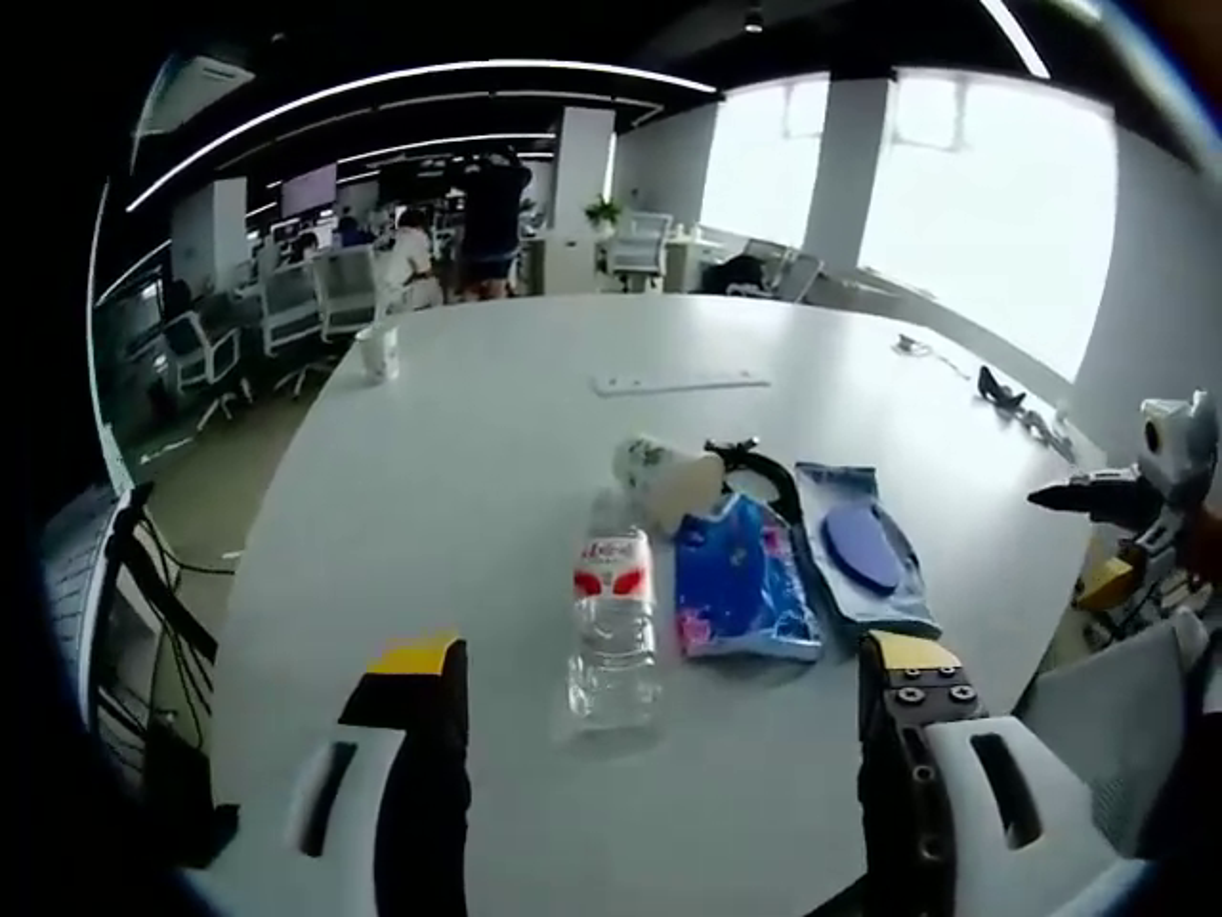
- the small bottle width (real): 4.5 centimetres
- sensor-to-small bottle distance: 19.5 centimetres
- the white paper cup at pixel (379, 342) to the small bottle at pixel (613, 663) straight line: 56.1 centimetres
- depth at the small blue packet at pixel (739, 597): 27.0 centimetres
